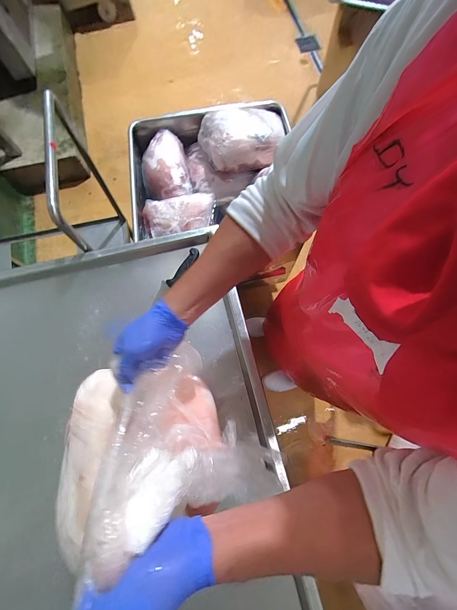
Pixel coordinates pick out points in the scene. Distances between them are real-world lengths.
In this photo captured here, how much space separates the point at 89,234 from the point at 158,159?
506mm

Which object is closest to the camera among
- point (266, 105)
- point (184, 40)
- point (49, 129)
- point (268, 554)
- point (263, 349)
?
point (268, 554)

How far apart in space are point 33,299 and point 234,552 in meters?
0.775

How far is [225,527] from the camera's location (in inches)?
11.32

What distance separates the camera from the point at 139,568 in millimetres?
255

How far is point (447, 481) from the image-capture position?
0.753 feet

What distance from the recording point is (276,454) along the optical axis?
1.879 feet

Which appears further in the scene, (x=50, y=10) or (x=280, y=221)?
(x=50, y=10)

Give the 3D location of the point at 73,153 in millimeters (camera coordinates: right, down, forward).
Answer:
(-923, -899, 1495)

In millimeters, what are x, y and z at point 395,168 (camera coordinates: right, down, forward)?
(129, -106, 195)

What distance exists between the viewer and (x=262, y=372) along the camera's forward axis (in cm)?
145.7

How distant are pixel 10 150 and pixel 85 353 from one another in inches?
64.46

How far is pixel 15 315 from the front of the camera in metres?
0.714

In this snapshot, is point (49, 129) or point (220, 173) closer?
point (49, 129)

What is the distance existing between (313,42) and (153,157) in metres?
1.908

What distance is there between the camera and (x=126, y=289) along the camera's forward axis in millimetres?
752

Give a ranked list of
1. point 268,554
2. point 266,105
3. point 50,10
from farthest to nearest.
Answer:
point 50,10, point 266,105, point 268,554

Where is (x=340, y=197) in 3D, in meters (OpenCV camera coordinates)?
(0.110, -0.105, 0.248)

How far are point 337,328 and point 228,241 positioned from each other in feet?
0.654

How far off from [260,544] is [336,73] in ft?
7.002

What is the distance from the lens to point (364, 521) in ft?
0.871

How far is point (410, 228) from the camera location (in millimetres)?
166

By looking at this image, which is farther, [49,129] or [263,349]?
[263,349]
